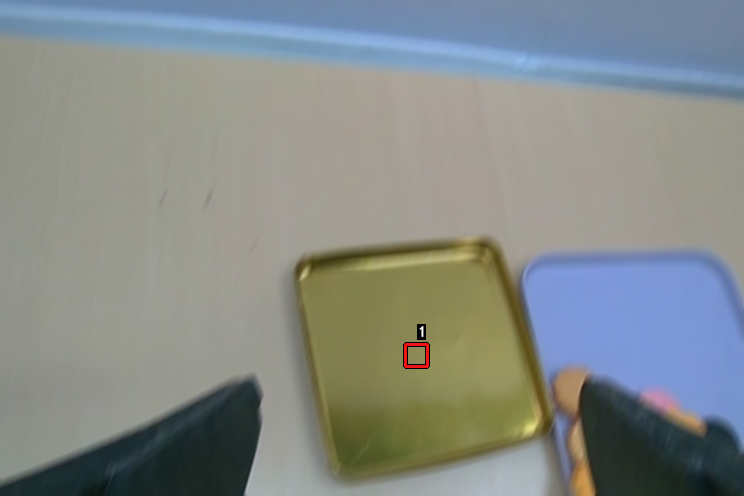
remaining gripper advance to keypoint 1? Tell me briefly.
19 centimetres ahead.

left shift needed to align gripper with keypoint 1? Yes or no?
yes

